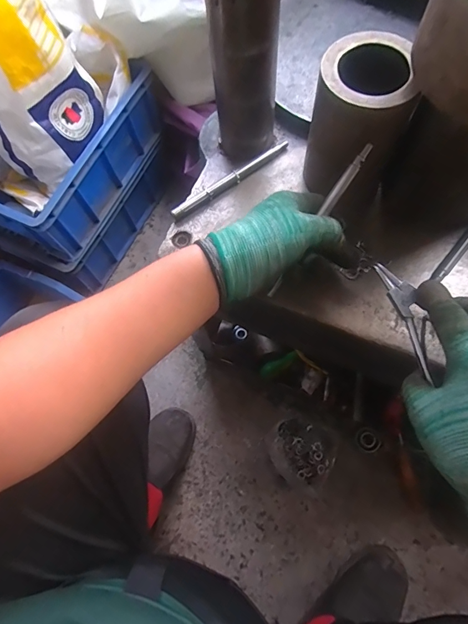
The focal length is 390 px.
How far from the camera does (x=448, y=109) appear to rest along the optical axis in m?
0.28

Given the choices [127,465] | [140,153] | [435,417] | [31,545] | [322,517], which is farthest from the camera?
[140,153]

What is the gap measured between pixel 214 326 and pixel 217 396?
0.15m

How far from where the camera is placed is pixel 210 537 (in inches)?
28.47

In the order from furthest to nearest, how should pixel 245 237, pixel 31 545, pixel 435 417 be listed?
pixel 31 545 → pixel 245 237 → pixel 435 417

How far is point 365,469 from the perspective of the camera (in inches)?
29.41

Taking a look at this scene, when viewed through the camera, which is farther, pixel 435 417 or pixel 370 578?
pixel 370 578

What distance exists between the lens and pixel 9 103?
2.054ft

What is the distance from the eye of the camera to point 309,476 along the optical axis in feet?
2.37

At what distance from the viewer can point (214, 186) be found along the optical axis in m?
0.44

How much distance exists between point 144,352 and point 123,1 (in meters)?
0.65

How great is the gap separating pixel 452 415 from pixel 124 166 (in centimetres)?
75.1

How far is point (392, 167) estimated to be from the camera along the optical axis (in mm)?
397

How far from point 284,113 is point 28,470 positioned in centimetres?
45.9

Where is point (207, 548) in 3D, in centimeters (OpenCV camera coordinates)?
(-5.0, 43.7, 71.8)

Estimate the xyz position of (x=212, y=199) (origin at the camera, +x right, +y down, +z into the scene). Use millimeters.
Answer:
(-25, -129, 448)

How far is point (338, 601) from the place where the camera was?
661 mm

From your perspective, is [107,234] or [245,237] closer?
[245,237]

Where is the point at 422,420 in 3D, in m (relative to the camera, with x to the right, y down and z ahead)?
(0.138, 0.080, 0.285)

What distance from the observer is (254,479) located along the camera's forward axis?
75.7cm

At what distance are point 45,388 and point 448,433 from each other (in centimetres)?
28.6

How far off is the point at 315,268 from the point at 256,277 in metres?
0.10
